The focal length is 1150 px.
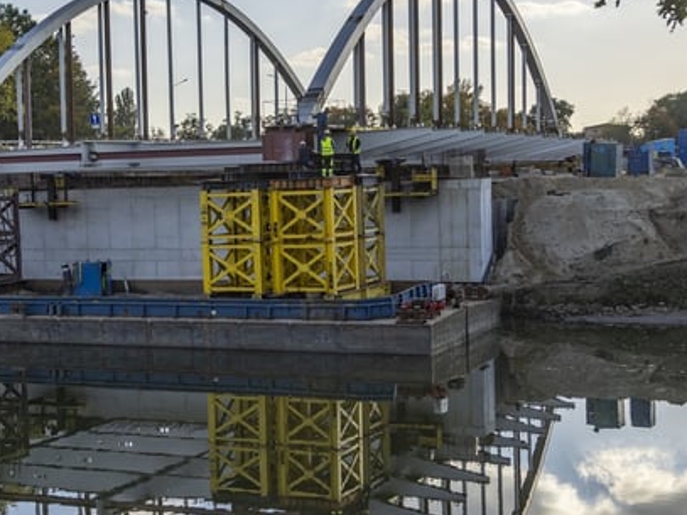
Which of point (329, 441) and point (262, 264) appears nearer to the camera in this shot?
point (329, 441)

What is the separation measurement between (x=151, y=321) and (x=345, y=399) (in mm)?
7848

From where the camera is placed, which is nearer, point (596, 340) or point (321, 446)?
point (321, 446)

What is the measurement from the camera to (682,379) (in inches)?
1064

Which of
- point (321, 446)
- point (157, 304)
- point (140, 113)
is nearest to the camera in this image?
point (321, 446)

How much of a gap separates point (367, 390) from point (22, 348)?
1155 cm

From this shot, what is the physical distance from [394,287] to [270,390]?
10386 mm

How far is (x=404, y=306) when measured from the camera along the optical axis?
29.1m

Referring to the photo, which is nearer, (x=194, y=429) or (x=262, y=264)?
(x=194, y=429)

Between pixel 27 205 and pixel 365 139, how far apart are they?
11.8m

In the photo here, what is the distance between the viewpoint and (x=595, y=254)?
39025 mm

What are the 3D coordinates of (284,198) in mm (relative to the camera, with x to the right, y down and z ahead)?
(-1581, -1568, 30563)

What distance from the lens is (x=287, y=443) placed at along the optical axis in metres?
21.6

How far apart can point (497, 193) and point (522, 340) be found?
30.6 ft

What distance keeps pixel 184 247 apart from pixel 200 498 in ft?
66.6

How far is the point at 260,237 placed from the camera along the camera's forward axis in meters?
30.5

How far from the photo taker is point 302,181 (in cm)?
3020

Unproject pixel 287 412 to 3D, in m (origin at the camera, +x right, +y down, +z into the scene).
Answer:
(-1.18, 3.28, 24.16)

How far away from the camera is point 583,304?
36.7 m

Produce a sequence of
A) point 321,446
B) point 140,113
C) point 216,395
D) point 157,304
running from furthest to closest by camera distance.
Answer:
point 140,113 → point 157,304 → point 216,395 → point 321,446

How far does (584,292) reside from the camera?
37064mm

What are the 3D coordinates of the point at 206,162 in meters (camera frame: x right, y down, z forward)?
(-4.16, -2.87, 34.77)

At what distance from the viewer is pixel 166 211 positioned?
37938mm
